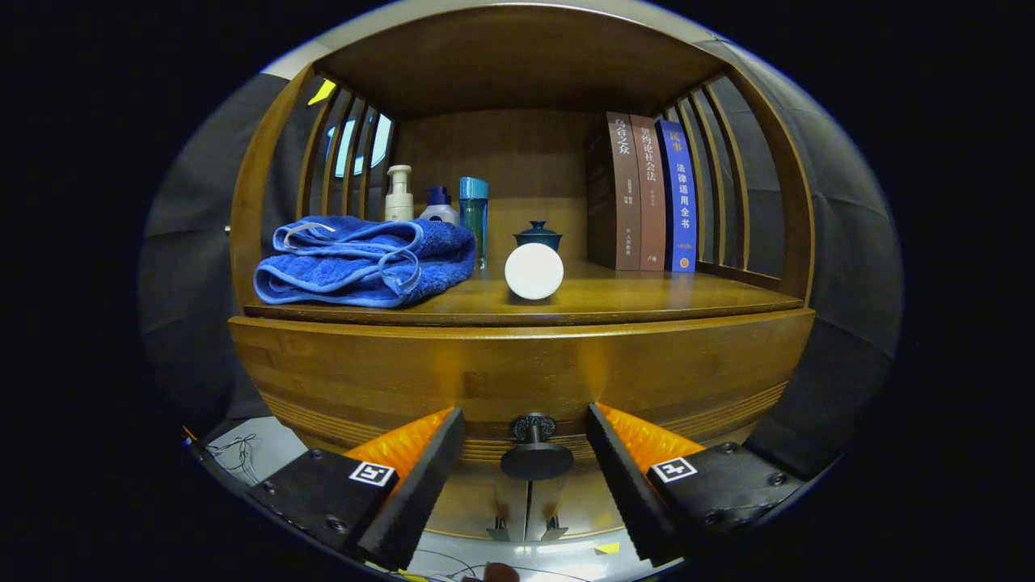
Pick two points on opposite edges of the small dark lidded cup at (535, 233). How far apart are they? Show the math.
Real size ~ 5.9 cm
Edge pixels: (520, 232), (561, 237)
Size in the image = sqrt((561 - 520)**2 + (237 - 232)**2) = 41 px
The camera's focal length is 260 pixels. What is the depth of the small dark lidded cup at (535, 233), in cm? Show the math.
Distance from the camera = focal length * real size / size in the image = 260 * 5.9 / 41 = 37.4 cm
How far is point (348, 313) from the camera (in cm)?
13.9
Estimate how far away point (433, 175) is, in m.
0.425
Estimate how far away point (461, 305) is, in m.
0.158
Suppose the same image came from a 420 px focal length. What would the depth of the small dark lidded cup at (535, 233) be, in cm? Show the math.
Distance from the camera = focal length * real size / size in the image = 420 * 5.9 / 41 = 60.4 cm
